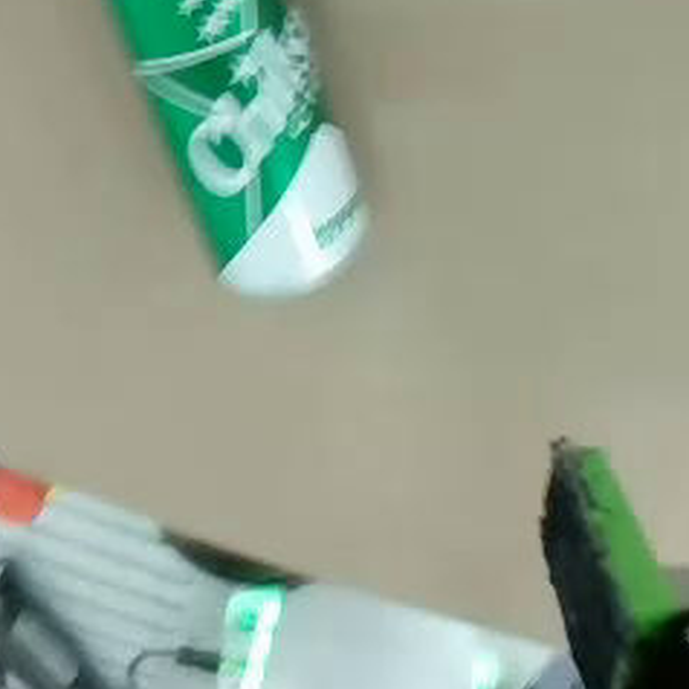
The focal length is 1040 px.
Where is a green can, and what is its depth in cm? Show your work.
Location: (224, 111)
Edge pixels: (149, 106), (311, 44)
Apparent span = sqrt((311 - 149)**2 + (106 - 44)**2) = 173 px
Real span ~ 5.1 cm
Depth = focal length * real span / apparent span = 1040 * 5.1 / 173 = 30.7 cm
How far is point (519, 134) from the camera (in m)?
0.33
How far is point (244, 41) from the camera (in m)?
0.29
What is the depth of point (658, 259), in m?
0.34
